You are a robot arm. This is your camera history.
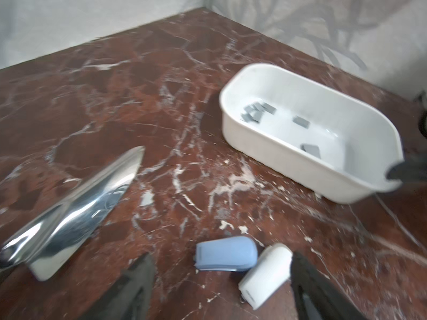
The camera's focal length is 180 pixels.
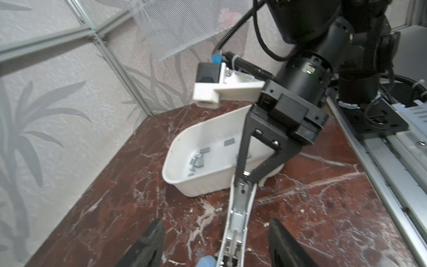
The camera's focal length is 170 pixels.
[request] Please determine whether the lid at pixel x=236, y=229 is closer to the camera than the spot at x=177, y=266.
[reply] yes
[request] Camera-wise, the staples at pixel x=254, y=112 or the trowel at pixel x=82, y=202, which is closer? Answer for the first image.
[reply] the trowel
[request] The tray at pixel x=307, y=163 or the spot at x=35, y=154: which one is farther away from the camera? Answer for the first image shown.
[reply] the spot at x=35, y=154
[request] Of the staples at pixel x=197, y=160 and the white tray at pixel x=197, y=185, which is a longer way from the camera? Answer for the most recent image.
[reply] the staples
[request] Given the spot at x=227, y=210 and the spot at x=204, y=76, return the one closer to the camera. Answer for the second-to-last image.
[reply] the spot at x=227, y=210
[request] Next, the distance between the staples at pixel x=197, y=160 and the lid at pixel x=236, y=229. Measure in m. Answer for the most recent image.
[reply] 0.252 metres
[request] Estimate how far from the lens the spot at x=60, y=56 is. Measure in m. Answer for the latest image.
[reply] 0.589 metres
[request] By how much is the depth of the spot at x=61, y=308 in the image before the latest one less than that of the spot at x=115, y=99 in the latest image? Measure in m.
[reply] 0.581 metres
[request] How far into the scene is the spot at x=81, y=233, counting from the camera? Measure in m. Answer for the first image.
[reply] 0.194 metres
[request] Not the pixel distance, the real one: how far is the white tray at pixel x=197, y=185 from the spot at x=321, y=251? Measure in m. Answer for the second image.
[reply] 0.197 metres
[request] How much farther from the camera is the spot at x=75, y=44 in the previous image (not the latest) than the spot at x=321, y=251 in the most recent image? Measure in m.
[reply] 0.219 metres
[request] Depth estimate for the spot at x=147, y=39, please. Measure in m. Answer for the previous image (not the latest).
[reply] 0.452 metres
